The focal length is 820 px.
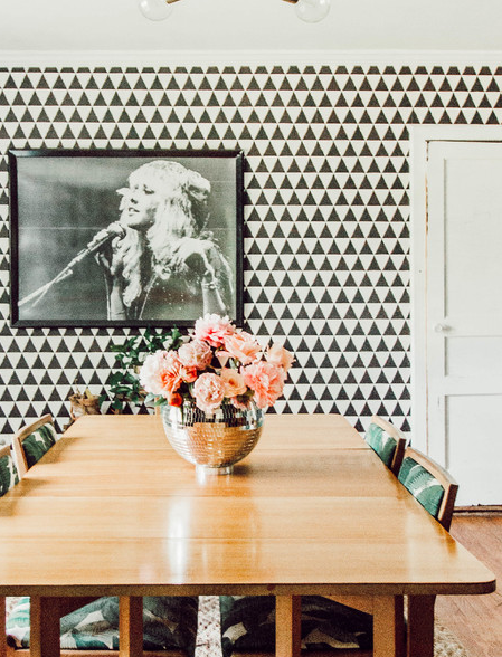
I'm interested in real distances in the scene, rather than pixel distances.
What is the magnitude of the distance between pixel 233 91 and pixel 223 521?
3373 millimetres

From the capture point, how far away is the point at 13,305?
4478mm

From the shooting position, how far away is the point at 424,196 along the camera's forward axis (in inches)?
185

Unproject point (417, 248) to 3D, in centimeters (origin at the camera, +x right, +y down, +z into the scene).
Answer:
(92, -43, 468)

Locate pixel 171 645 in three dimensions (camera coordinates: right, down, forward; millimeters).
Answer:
(-178, 717, 1801)

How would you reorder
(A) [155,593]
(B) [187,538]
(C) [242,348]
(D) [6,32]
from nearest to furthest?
(A) [155,593], (B) [187,538], (C) [242,348], (D) [6,32]

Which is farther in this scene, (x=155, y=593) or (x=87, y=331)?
(x=87, y=331)

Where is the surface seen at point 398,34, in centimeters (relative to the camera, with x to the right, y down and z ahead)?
(73, -147, 433)

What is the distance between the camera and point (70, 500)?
1878 mm

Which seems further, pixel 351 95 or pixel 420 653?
pixel 351 95

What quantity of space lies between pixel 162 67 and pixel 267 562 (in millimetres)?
3677

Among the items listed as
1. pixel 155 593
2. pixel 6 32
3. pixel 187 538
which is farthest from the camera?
pixel 6 32

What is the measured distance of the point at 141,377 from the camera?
2.16 metres

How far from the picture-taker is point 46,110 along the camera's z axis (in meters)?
4.56

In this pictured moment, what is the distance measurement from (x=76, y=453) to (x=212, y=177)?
2484 millimetres

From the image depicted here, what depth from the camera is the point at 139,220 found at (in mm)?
4552

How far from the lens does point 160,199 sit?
4.56m

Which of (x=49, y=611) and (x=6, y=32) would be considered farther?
(x=6, y=32)

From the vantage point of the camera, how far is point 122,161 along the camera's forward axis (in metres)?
4.56

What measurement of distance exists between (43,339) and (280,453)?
2.45 metres

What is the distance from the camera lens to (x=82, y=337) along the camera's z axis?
15.0 feet

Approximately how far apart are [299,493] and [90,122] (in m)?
3.18

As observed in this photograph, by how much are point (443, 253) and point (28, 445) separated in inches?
119
